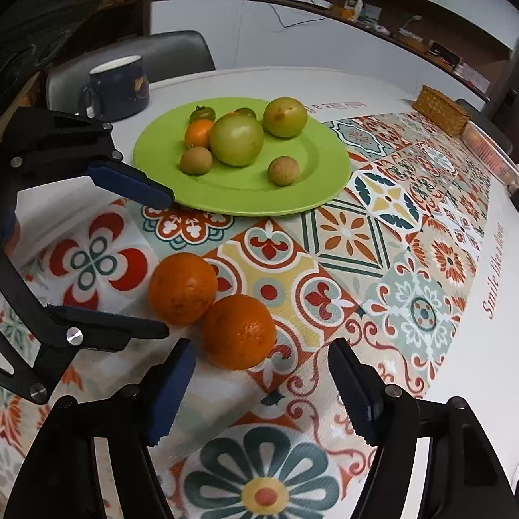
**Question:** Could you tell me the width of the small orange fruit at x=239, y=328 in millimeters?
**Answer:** 37 millimeters.

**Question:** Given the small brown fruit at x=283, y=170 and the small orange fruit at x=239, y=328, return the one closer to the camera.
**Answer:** The small orange fruit.

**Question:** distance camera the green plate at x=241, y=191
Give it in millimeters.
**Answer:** 189 millimeters.

